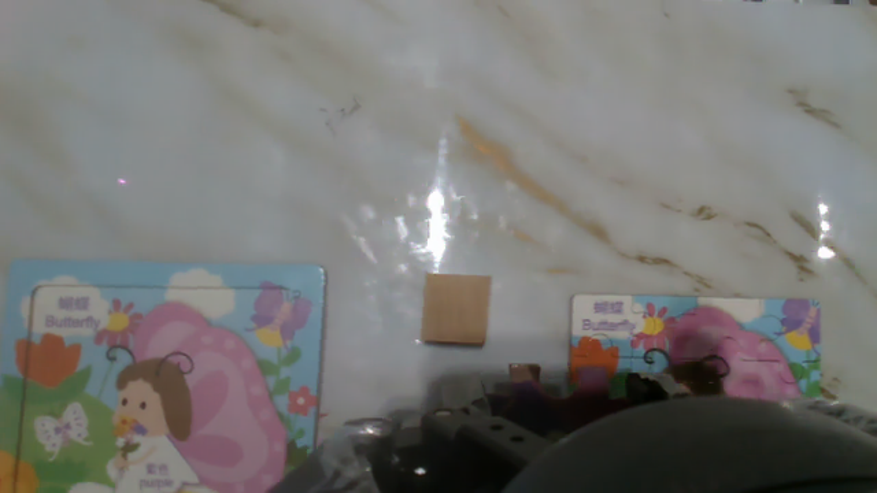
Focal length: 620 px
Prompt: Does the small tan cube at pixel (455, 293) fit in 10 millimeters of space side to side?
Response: Nope

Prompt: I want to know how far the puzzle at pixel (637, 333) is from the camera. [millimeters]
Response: 299

